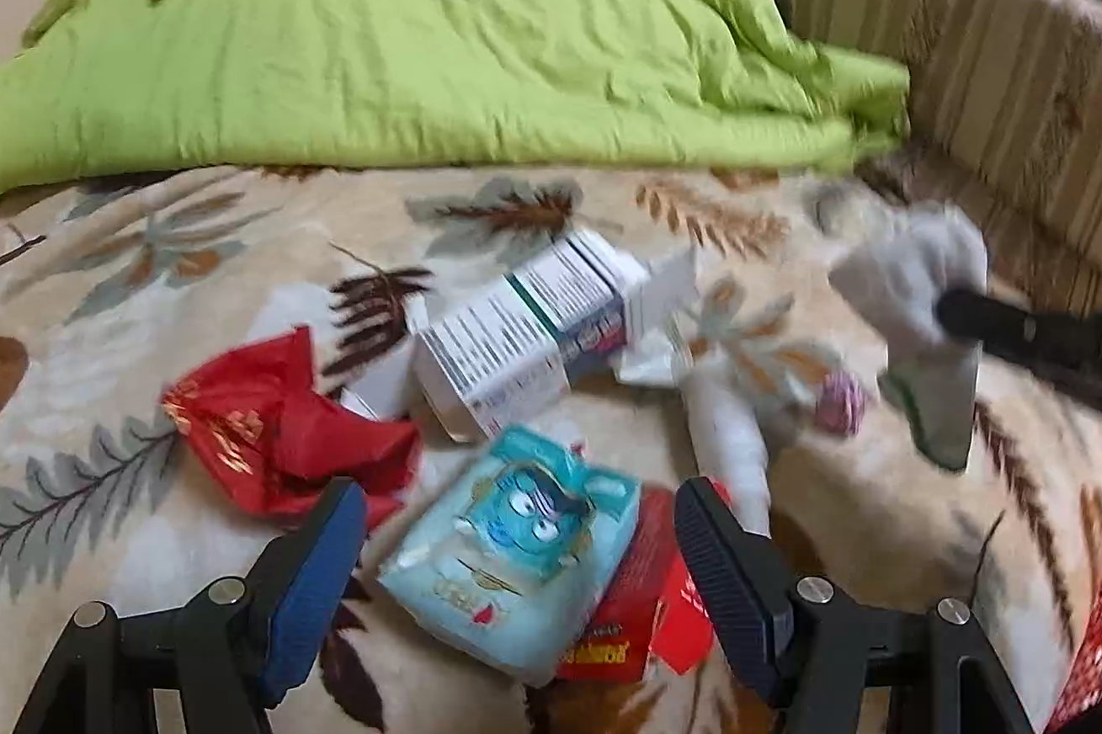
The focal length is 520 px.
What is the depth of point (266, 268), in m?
0.237
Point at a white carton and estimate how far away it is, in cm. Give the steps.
Position in the image: (545, 325)
Endpoints: (431, 405), (639, 262)
Size in the image = sqrt((639 - 431)^2 + (405 - 262)^2) = 252 px
Real size ≈ 9.2 cm
Depth = focal length * real size / size in the image = 520 * 9.2 / 252 = 19.0 cm
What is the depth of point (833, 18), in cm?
62.0
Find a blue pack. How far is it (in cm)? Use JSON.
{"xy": [508, 568], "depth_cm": 13.5}
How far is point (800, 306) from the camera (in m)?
0.326
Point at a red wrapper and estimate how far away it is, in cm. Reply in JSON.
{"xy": [269, 439], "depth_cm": 15.1}
